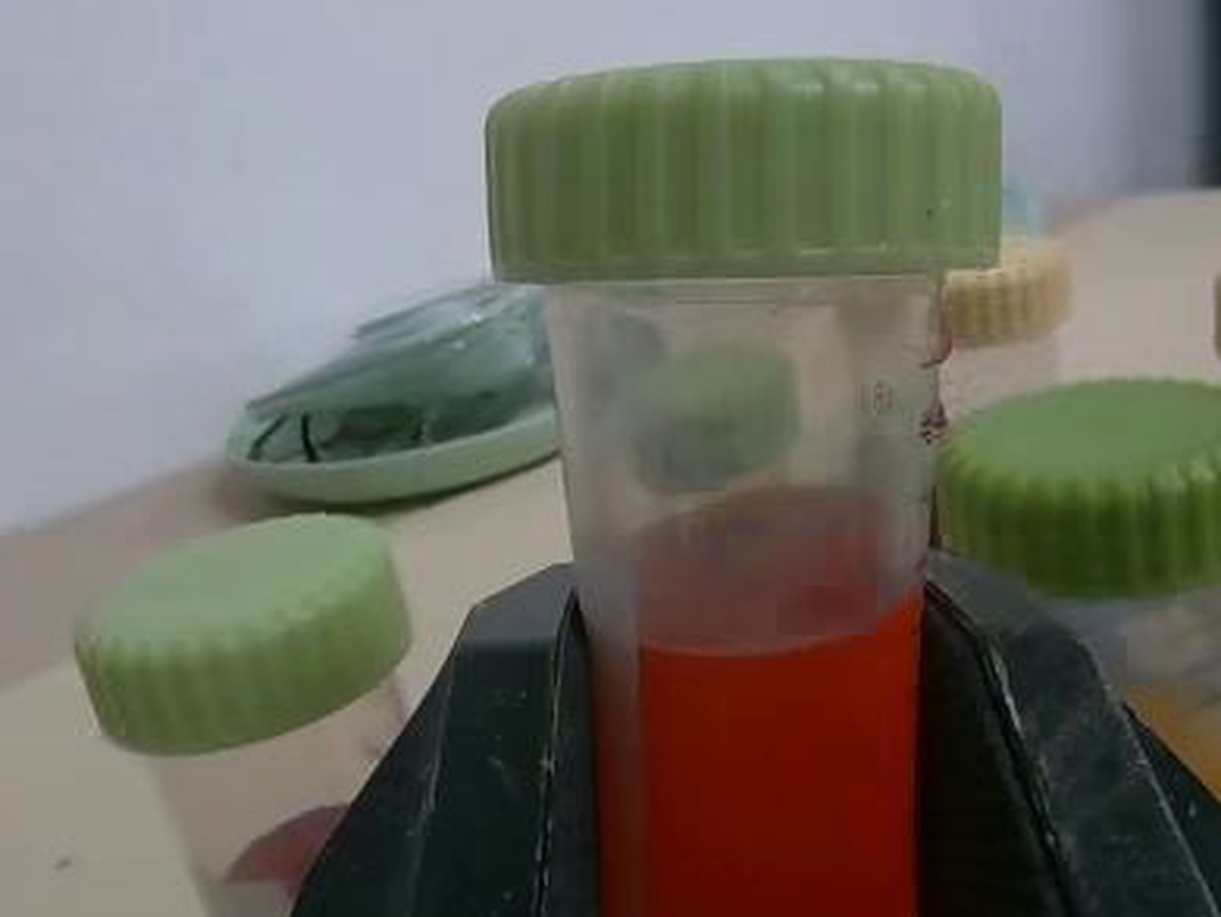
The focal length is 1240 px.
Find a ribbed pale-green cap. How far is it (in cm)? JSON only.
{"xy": [803, 164], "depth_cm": 6.7}
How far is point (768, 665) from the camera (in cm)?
7.7
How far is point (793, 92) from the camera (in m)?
0.066
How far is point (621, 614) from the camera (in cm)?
8.2
